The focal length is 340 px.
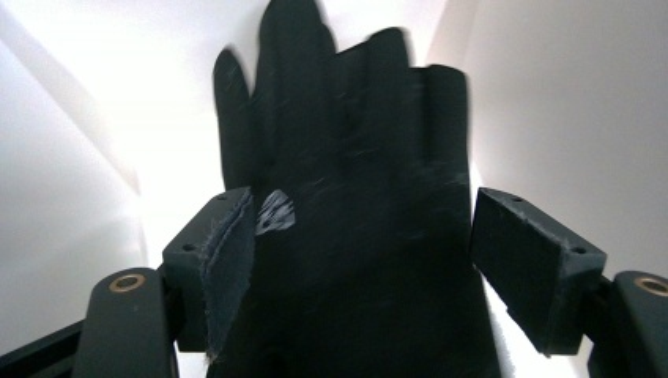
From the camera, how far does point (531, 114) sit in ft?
0.80

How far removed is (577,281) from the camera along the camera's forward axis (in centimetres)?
6.9

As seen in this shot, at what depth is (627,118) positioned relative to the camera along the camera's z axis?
0.792ft

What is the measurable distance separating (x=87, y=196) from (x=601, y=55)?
0.37 metres

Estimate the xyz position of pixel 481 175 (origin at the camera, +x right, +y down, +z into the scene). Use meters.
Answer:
(0.096, -0.009, 0.223)

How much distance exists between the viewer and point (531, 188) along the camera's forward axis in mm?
223

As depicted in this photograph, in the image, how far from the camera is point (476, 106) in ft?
0.79

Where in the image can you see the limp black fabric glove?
(347, 213)

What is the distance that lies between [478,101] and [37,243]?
0.975 ft

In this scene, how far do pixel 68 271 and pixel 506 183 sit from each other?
276mm

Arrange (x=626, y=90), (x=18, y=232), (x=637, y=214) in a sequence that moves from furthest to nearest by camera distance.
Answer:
1. (x=626, y=90)
2. (x=637, y=214)
3. (x=18, y=232)

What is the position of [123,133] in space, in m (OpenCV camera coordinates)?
(-0.136, -0.036, 0.219)

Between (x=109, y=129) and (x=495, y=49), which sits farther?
(x=495, y=49)

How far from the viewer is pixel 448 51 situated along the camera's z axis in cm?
25.4

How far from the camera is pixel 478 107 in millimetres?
242

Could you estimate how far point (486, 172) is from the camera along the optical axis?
0.738ft

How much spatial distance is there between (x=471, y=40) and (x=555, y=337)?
24.6 centimetres

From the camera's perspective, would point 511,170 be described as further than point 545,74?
No
